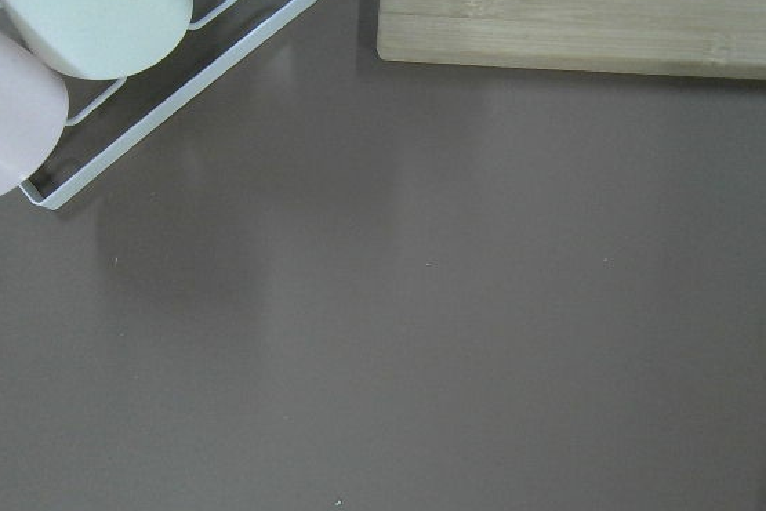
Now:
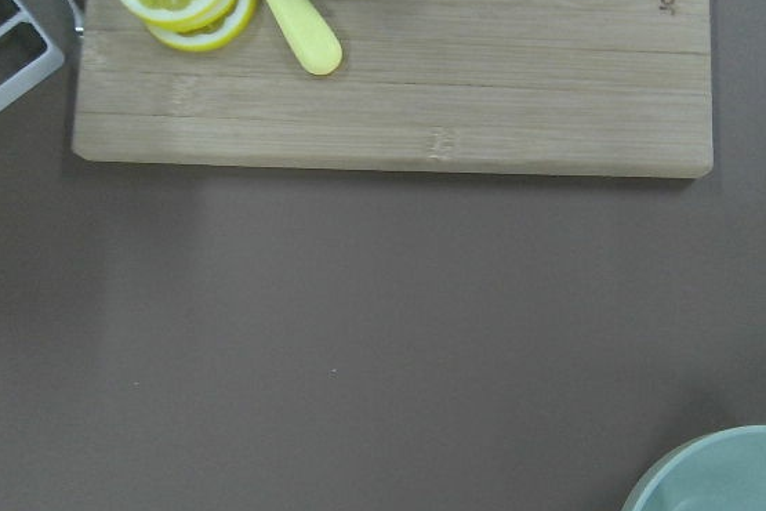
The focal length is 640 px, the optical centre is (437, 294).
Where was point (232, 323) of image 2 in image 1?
[512, 214]
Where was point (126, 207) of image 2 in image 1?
[416, 105]
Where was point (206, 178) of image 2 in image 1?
[488, 79]
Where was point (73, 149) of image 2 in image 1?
[377, 47]
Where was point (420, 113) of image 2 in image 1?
[698, 18]
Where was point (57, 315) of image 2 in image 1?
[355, 201]
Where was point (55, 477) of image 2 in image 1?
[354, 345]
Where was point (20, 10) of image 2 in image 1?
out of view
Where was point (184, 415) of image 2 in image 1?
[468, 294]
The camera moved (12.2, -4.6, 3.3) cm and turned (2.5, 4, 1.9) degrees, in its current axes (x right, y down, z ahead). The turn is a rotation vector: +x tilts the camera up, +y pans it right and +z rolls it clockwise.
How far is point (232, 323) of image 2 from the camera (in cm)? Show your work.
Match in image 1: (512, 214)
Lens distortion: small
Without the rotation = (512, 214) rotated by (-2.5, -4, -1.9) degrees = (465, 241)
Parallax in x = 465 - 232 = 233 px
Pixels from centre = 465 - 437 = 28 px
Depth = (focal length · move right - pixels from centre · move ahead) / parallax = (640 · 12.2 - 28 · 3.3) / 233 = (7808 - 92.4) / 233 = 7715.6 / 233 = 33.1 cm
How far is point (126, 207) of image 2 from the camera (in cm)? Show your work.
Match in image 1: (416, 105)
Lens distortion: small
Without the rotation = (416, 105) rotated by (-2.5, -4, -1.9) degrees = (366, 136)
Parallax in x = 366 - 126 = 240 px
Pixels from centre = 366 - 437 = -71 px
Depth = (focal length · move right - pixels from centre · move ahead) / parallax = (640 · 12.2 - (-71) · 3.3) / 240 = (7808 - (-234.3)) / 240 = 8042.3 / 240 = 33.5 cm
